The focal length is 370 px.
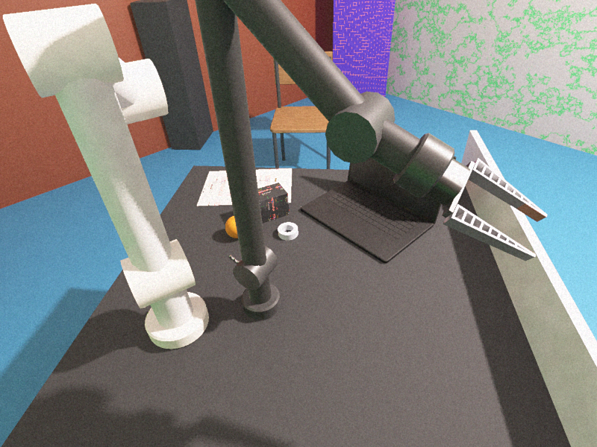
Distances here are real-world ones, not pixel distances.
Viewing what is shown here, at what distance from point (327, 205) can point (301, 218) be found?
0.091 m

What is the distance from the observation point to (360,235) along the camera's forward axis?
1.001m

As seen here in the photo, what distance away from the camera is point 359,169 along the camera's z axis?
1.166 metres

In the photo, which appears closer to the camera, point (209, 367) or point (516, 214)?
point (209, 367)

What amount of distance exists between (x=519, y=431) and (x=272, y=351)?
452 mm

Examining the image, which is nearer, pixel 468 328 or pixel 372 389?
pixel 372 389

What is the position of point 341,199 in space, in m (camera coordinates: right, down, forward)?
(0.132, -0.075, 1.136)

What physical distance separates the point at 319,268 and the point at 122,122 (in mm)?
560

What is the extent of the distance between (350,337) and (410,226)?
39.9 centimetres

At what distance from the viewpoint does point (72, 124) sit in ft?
1.706

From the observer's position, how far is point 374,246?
3.163 ft

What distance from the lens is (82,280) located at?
2.134 meters

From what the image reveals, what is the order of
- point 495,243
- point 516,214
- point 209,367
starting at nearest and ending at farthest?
1. point 495,243
2. point 209,367
3. point 516,214

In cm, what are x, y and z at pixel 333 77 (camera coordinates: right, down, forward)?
(4.0, -17.0, 42.8)

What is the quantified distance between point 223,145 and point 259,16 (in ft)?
0.672

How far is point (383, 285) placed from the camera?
34.47 inches

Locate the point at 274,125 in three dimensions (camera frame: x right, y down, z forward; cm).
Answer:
(-16.5, -68.9, 259.1)

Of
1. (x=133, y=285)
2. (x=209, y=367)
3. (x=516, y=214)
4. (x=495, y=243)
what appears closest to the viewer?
(x=495, y=243)

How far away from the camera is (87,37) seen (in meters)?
0.464

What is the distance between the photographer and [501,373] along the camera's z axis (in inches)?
27.34

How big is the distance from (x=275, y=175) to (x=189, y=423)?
832 mm

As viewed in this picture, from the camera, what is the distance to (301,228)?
1.056m
